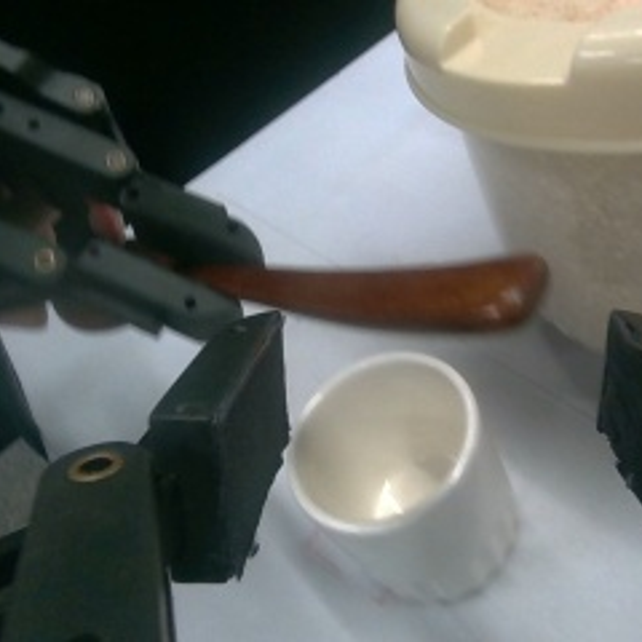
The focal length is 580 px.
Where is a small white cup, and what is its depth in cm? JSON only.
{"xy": [399, 474], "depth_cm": 23.0}
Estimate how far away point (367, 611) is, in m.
0.215
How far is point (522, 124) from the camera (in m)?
0.143
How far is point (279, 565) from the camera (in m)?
0.240
